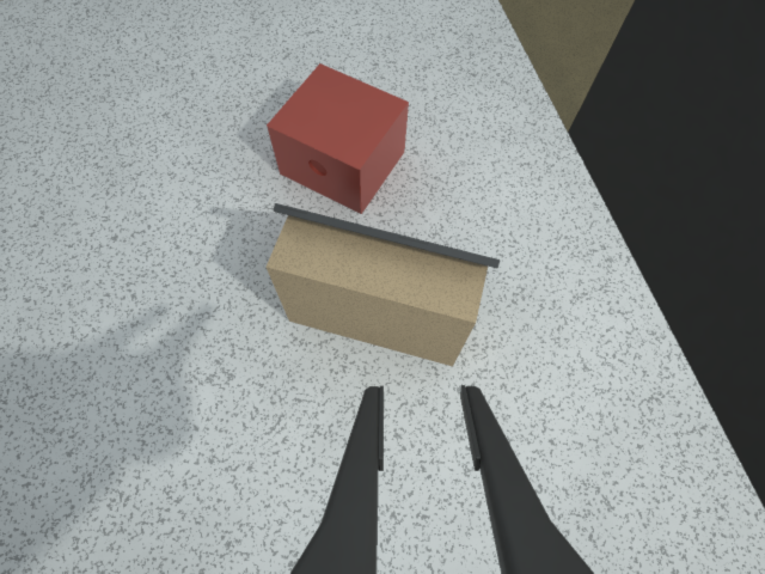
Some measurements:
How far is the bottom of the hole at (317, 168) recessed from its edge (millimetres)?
3
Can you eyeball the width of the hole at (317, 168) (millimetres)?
17
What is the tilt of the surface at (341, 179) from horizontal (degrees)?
90
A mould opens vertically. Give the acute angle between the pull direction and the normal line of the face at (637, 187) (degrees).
90
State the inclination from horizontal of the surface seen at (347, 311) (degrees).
90
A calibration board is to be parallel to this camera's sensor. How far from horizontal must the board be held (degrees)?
25
